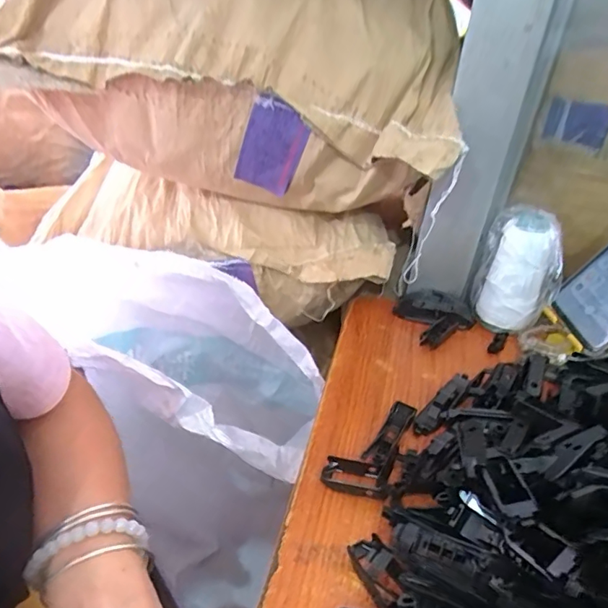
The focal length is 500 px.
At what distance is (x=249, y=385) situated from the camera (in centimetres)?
66.8

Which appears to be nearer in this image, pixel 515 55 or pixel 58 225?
pixel 515 55

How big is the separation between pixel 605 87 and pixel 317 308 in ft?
1.237

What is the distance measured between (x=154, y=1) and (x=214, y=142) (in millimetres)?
121

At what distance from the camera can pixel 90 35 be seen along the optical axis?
0.477 metres

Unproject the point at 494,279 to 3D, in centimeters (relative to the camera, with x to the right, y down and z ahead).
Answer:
(18.3, -2.2, 48.1)

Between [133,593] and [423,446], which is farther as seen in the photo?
[423,446]

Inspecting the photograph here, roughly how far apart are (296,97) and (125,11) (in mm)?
167

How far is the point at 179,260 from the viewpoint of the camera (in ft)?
1.666

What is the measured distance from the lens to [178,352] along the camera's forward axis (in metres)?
0.616

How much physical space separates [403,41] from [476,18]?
6.5cm

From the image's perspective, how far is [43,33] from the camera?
1.621ft

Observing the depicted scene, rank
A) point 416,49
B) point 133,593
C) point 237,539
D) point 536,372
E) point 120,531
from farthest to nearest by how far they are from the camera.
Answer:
1. point 237,539
2. point 416,49
3. point 536,372
4. point 120,531
5. point 133,593

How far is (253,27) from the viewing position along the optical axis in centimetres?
45.2

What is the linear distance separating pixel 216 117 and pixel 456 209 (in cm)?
24.0

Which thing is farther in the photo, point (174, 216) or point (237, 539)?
point (237, 539)

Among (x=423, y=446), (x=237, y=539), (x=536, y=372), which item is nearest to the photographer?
(x=423, y=446)

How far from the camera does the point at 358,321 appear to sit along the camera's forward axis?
0.511 metres

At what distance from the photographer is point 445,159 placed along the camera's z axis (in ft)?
1.381

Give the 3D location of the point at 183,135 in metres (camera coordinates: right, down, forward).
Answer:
(-0.114, -0.157, 0.499)

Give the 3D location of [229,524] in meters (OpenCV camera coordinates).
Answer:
(-0.115, 0.343, 0.745)

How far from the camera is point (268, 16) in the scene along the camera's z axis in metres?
0.455

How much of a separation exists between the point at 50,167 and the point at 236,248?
2.204ft
